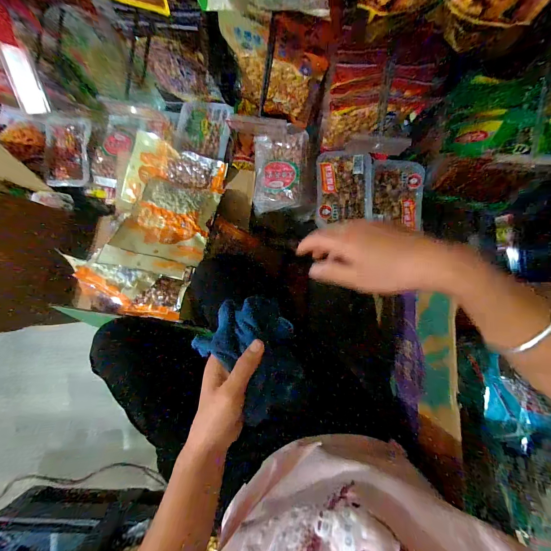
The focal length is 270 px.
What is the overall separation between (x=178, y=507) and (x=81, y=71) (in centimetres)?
78.6

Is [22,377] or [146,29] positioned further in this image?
[22,377]

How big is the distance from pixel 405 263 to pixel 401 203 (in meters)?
0.384

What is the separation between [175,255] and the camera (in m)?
0.461

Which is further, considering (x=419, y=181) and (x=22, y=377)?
(x=22, y=377)

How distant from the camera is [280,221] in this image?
1.902 feet

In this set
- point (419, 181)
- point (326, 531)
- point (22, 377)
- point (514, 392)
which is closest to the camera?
point (326, 531)

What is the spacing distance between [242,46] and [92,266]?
0.461 m

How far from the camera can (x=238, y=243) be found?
1.830 ft

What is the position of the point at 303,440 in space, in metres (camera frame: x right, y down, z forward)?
(0.040, 0.237, 0.389)

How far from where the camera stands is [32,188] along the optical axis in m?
0.708

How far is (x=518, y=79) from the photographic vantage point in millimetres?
391

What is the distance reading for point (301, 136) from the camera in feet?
1.932

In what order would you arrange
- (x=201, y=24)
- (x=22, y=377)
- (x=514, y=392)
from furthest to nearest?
(x=22, y=377) → (x=201, y=24) → (x=514, y=392)

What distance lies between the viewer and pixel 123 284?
0.464 meters

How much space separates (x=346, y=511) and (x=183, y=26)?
0.681 meters

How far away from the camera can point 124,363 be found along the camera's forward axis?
0.478 metres

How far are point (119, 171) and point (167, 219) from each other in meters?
0.290

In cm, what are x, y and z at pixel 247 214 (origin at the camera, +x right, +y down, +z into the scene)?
(-6.2, -13.4, 59.4)

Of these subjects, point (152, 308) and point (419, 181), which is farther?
point (419, 181)

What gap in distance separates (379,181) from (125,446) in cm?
120.7

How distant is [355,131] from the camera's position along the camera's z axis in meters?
0.484

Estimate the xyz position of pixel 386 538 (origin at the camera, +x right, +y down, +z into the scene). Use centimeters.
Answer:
(8.3, 19.6, 20.3)
